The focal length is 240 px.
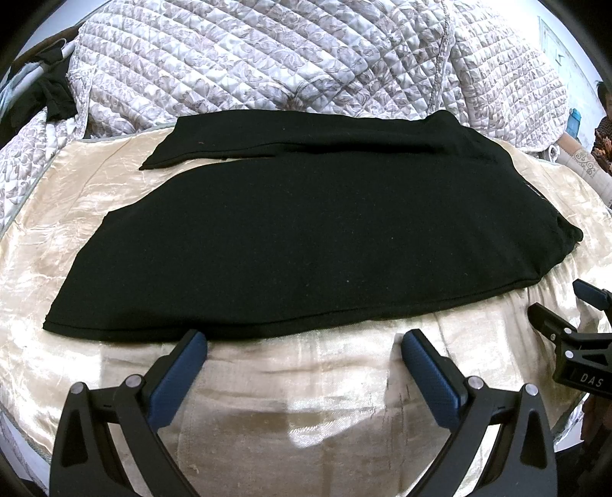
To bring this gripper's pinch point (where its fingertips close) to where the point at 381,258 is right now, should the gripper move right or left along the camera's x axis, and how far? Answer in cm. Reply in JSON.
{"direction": "right", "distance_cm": 4.5}

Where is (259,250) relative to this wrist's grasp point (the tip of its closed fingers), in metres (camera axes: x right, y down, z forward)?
(-0.025, -0.041, 0.005)

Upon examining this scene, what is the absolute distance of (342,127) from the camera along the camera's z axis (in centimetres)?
26.1

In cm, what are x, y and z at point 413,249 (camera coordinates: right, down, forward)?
(6.9, -0.8, 13.3)

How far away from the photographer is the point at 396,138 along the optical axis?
0.233 meters

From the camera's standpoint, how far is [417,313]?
0.361ft

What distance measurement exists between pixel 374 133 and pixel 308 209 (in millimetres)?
159

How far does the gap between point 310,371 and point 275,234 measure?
0.083 meters

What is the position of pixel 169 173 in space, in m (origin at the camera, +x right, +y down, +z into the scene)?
(-0.152, -0.102, 0.225)

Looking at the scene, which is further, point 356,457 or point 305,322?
point 305,322

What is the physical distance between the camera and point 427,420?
0.251 ft

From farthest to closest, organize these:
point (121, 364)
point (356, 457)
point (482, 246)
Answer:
point (482, 246) → point (121, 364) → point (356, 457)

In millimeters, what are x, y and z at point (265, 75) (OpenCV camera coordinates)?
(-65, -328, 314)

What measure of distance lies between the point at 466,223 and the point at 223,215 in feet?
0.604

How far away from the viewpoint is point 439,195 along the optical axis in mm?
173

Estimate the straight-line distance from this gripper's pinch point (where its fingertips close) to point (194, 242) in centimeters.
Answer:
8.4

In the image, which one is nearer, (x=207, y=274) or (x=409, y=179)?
(x=207, y=274)

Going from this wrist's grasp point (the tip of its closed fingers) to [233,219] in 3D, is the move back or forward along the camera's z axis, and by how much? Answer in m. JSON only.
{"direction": "forward", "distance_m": 0.023}

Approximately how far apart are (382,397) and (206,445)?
0.263ft

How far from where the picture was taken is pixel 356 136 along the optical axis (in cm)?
23.3

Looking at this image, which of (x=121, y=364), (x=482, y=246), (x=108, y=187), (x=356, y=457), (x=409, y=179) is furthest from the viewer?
(x=108, y=187)

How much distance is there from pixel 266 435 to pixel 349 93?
483mm

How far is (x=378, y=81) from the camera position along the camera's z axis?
0.332 meters

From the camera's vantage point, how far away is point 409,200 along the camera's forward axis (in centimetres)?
16.9

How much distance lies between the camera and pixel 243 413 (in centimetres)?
8.3

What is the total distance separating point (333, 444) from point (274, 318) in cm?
6.4
